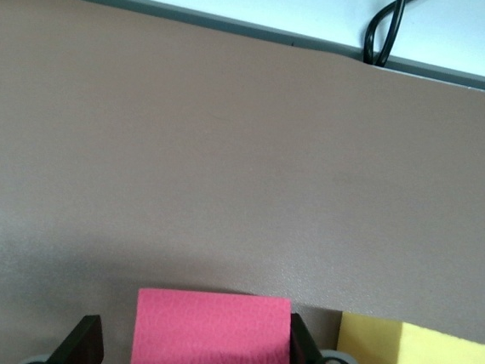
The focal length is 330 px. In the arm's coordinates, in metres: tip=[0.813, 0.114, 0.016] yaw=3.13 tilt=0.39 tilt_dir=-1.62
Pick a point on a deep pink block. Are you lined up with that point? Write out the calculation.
Deep pink block: at (213, 349)
Spot straight below the gripper: (193, 321)
Gap right in the picture ≈ 0.010 m
Gap up in the picture ≈ -0.007 m
Picture right, in the arm's axes = (cos(yaw), sin(yaw)) = (cos(3.13), sin(3.13)) = (-1.000, 0.012)
Picture up, in the arm's axes = (-sin(yaw), cos(yaw)) = (-0.012, -1.000)
Move = gap right × picture right + gap up × picture up = 0.010 × (-1.000, 0.012) + (-0.007) × (-0.012, -1.000) = (-0.010, 0.007) m
Goal = tip + move = (0.813, 0.114) + (-0.010, 0.007) = (0.803, 0.121) m
Distance to move = √((-0.010)² + 0.007²) = 0.012 m
Lined up (within 0.02 m)? 0.012 < 0.02, so yes
